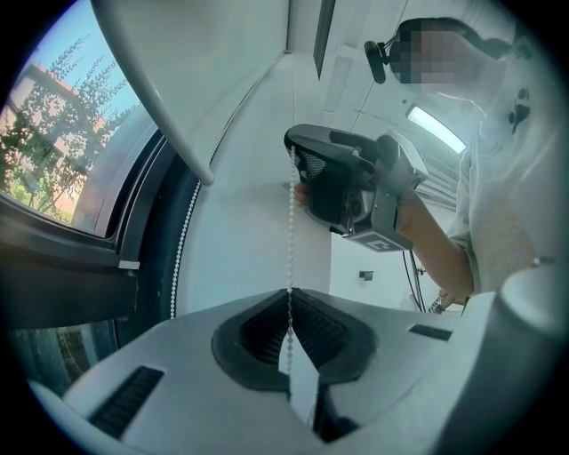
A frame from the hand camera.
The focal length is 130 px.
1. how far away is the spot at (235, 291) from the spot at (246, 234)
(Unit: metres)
0.083 m
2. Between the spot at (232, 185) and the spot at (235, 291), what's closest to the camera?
the spot at (235, 291)
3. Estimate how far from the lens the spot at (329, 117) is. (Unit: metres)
1.343 m
